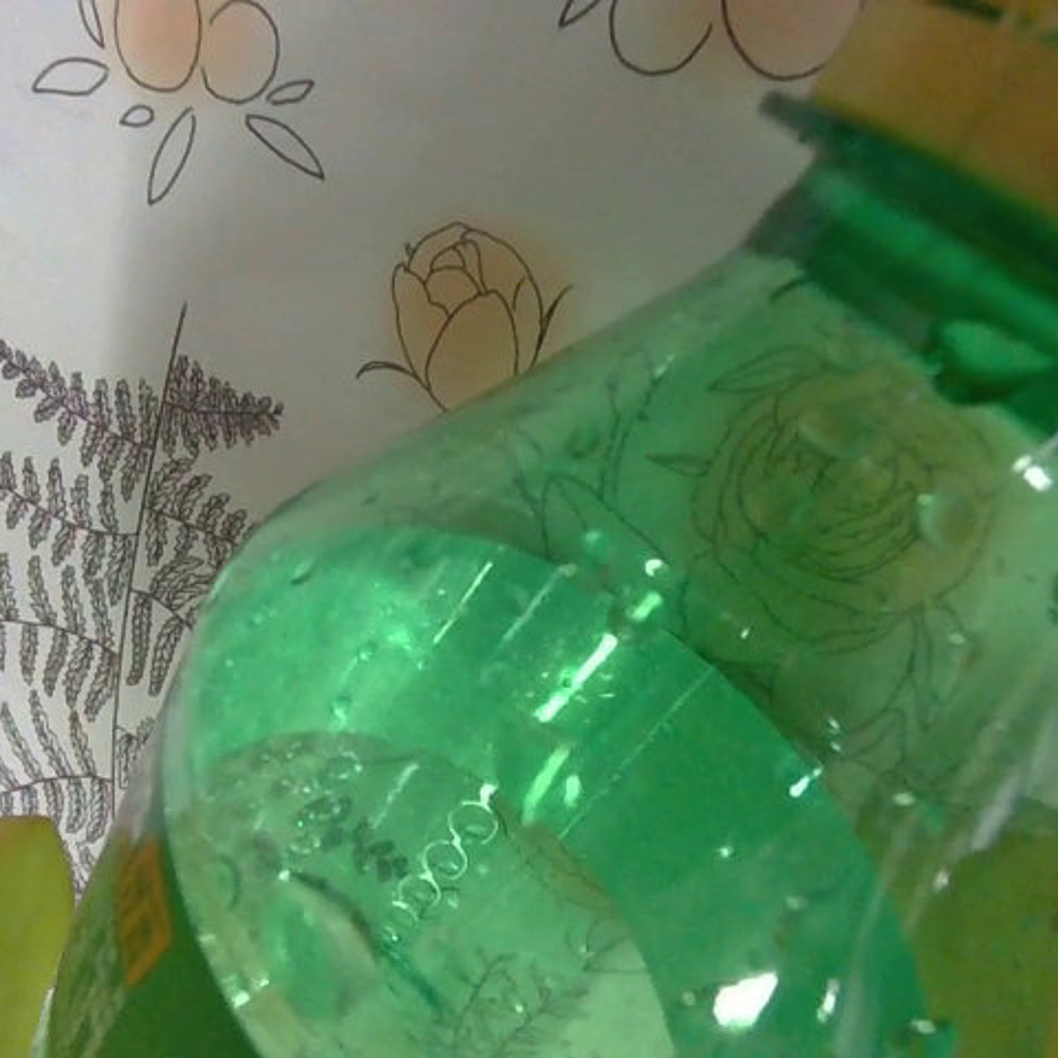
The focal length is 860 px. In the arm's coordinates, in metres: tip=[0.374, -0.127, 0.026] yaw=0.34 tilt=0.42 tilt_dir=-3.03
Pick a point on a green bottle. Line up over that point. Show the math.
Green bottle: pixel (622, 772)
Going straight down, the gripper lands at: (462, 856)
Offset right in the picture ≈ 0.017 m
Offset up in the picture ≈ 0.016 m
Picture right, in the arm's axes = (cos(yaw), sin(yaw)) = (cos(0.34), sin(0.34)) = (0.943, 0.333)
Picture up, in the arm's axes = (-sin(yaw), cos(yaw)) = (-0.333, 0.943)
Move = offset right × picture right + offset up × picture up = 0.017 × (0.943, 0.333) + 0.016 × (-0.333, 0.943) = (0.011, 0.021) m
New position = tip + move = (0.374, -0.127) + (0.011, 0.021) = (0.385, -0.106) m
Distance to move = √(0.011² + 0.021²) = 0.024 m
Already lined up (within 0.02 m)? 0.024 ≥ 0.02, so no
